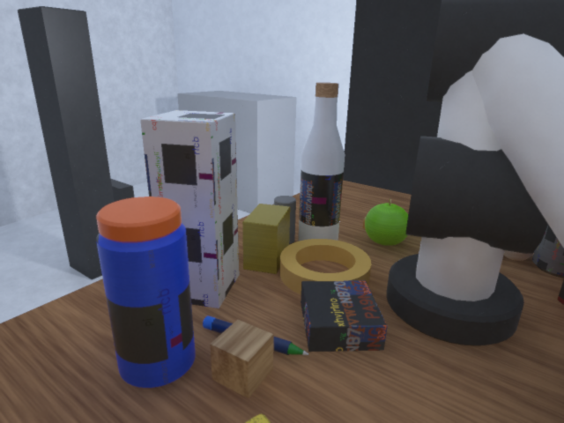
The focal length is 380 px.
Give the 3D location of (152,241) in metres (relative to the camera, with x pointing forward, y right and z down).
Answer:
(0.276, -0.093, 0.021)

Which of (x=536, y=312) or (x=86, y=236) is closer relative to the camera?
(x=536, y=312)

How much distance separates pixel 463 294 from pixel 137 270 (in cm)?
31.0

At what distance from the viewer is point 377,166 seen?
0.91m

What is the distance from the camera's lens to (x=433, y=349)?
0.37 metres

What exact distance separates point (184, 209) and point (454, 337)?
0.29m

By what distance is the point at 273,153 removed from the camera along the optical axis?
273.2cm

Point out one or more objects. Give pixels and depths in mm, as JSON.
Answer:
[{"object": "block", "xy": [241, 358], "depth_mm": 303}, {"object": "bottle", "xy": [322, 170], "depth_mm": 513}, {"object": "box", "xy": [201, 190], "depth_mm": 378}, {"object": "jar", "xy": [147, 289], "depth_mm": 282}]

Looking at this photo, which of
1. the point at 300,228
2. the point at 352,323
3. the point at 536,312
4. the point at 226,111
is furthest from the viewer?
the point at 226,111

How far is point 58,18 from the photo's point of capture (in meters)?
1.53

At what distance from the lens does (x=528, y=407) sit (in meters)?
0.31

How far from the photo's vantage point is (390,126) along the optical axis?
867 millimetres

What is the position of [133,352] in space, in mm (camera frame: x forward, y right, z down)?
(301, -116, 110)

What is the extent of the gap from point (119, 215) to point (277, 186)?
259.0 centimetres

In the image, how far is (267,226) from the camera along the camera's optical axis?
475 millimetres

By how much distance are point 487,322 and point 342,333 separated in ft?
0.45

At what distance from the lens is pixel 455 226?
1.174ft

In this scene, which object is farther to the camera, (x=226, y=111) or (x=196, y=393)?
(x=226, y=111)
